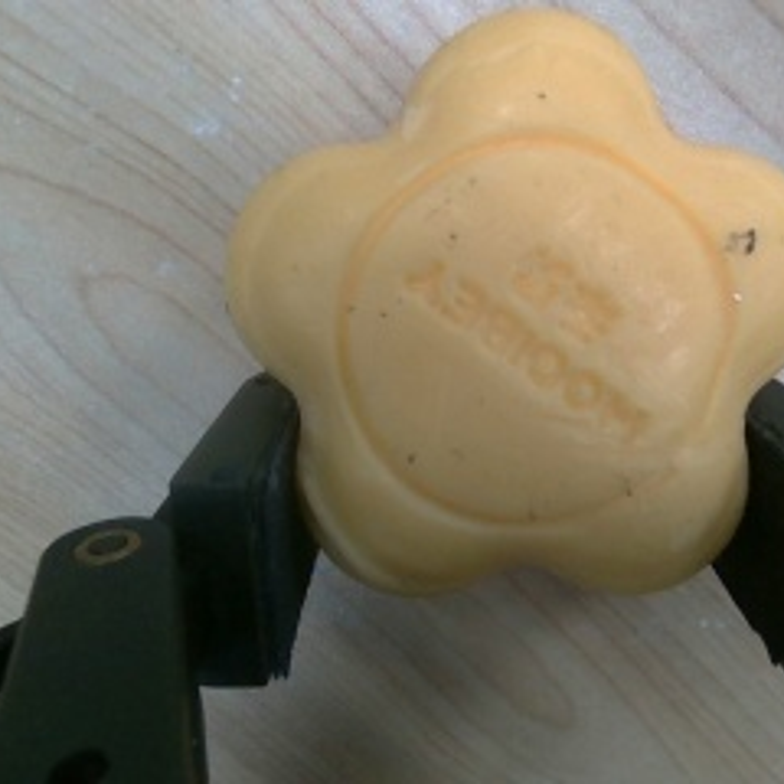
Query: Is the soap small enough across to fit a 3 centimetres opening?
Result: no
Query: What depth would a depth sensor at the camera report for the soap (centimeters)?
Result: 6.5
